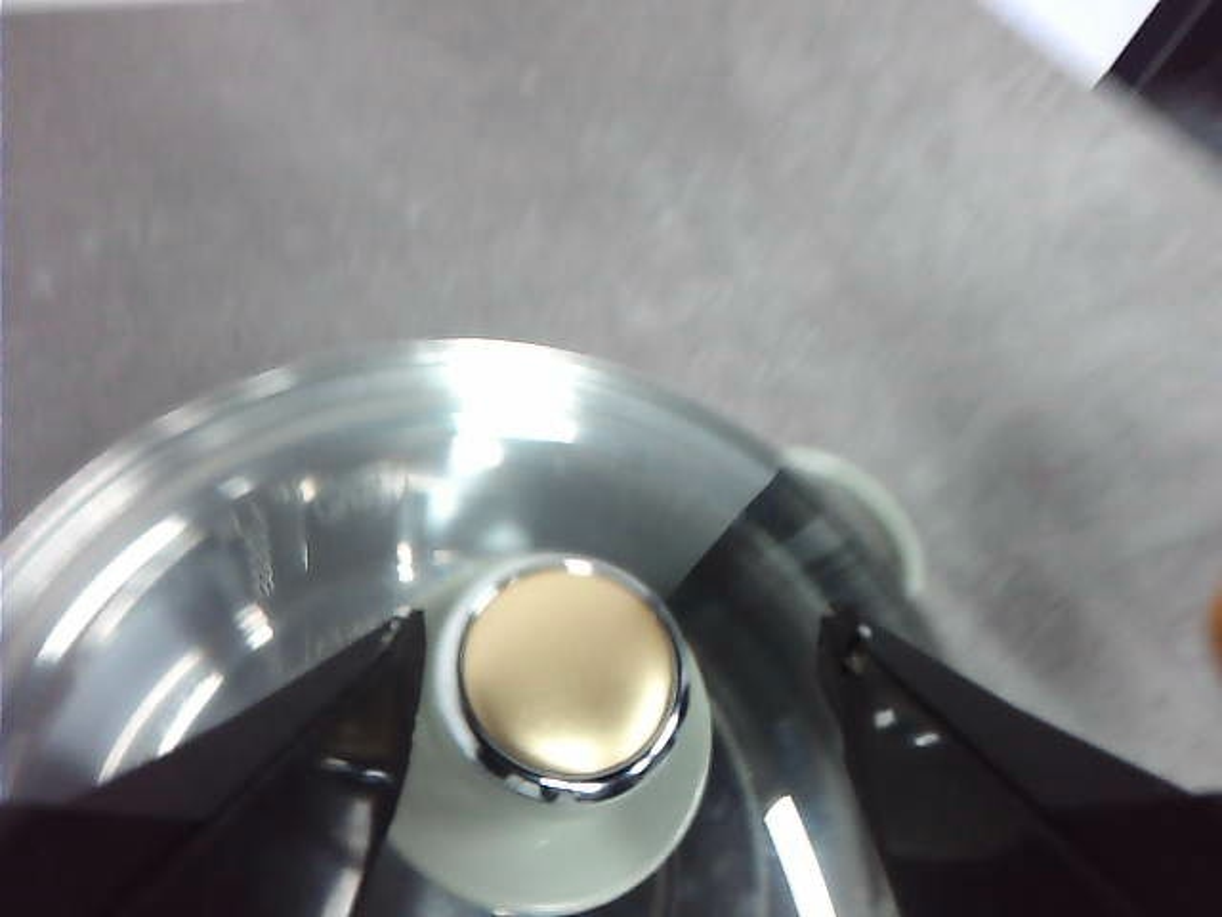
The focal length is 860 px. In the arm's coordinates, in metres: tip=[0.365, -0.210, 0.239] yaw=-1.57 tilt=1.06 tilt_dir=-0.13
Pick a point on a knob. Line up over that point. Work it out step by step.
Knob: at (569, 673)
Where the gripper would land: (588, 709)
Gap right in the picture ≈ -0.004 m
Gap up in the picture ≈ 0.007 m
Picture right, in the arm's axes = (cos(yaw), sin(yaw)) = (cos(-1.57), sin(-1.57)) = (0.001, -1.000)
Picture up, in the arm's axes = (-sin(yaw), cos(yaw)) = (1.000, 0.001)
Move = gap right * picture right + gap up * picture up = -0.004 * (0.001, -1.000) + 0.007 * (1.000, 0.001) = (0.007, 0.004) m
Target = tip + move = (0.365, -0.210) + (0.007, 0.004) = (0.372, -0.206) m
Length of the move = sqrt(0.007^2 + 0.004^2) = 0.008 m
Lined up before the move (within 0.02 m)? 0.008 < 0.02, so yes
